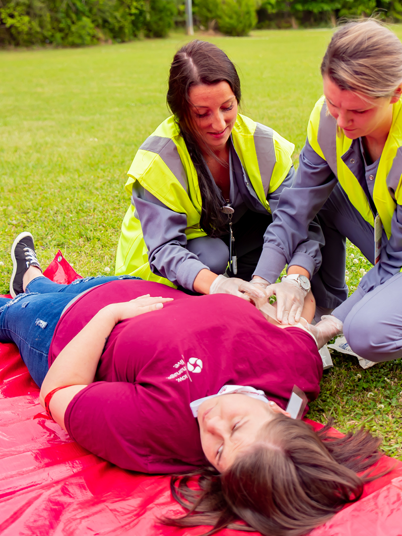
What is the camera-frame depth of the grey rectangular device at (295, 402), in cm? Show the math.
Opposite edges: (302, 390), (292, 418)
Actual size parallel to the image plane ≈ 11.4 cm
Apparent size = sqrt((302 - 292)^2 + (418 - 390)^2) = 30 px
Focal length ≈ 530 px
Depth = focal length * actual size / apparent size = 530 * 11.4 / 30 = 201.4 cm
